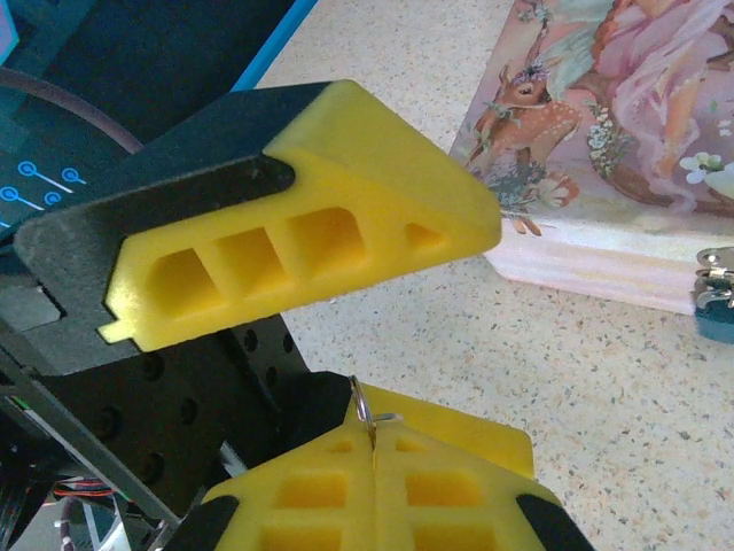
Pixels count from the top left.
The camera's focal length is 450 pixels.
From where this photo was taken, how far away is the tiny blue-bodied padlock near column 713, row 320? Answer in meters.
In camera coordinates, the tiny blue-bodied padlock near column 713, row 320 has a depth of 0.174 m.
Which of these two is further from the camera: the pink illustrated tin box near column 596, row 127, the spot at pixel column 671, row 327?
Between the pink illustrated tin box near column 596, row 127 and the spot at pixel column 671, row 327, the greater distance from the camera belongs to the spot at pixel column 671, row 327.
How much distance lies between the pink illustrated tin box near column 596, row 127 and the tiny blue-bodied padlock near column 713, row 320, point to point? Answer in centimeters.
The 3D distance between the pink illustrated tin box near column 596, row 127 and the tiny blue-bodied padlock near column 713, row 320 comes to 9.0 cm.
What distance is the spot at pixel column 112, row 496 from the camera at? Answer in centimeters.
From where the picture was taken, the spot at pixel column 112, row 496 is about 38.9 cm away.
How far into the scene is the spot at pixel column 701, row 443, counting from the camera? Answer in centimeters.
From the viewpoint of this photo, the spot at pixel column 701, row 443 is 19.4 cm away.
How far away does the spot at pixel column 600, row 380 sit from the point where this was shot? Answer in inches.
In this image, the depth of the spot at pixel column 600, row 380 is roughly 8.9 in.
